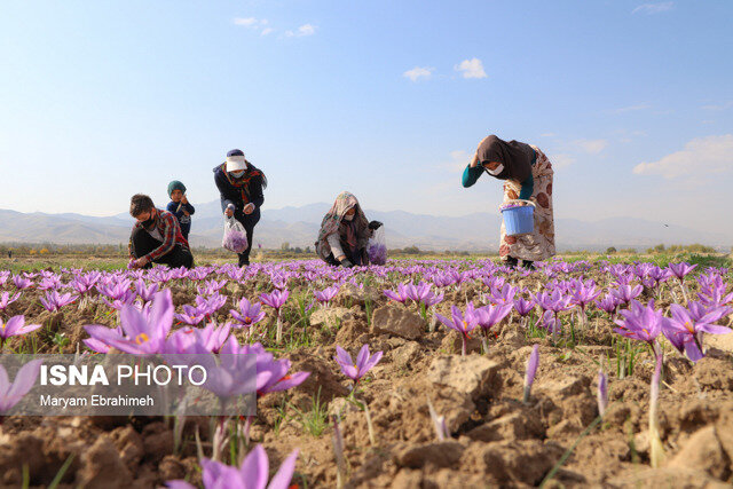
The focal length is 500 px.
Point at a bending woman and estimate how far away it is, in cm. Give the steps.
Pixel: (519, 186)
Edges: (496, 136), (541, 260)
Span in pixels = sqrt((541 - 496)^2 + (260 - 136)^2) = 132 px
Actual span: about 126.5 cm
Distance from the camera = focal length * actual span / span in pixels = 500 * 126.5 / 132 = 479.2 cm
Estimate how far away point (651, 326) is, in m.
1.676
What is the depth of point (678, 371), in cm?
175.4
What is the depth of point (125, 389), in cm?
153.5
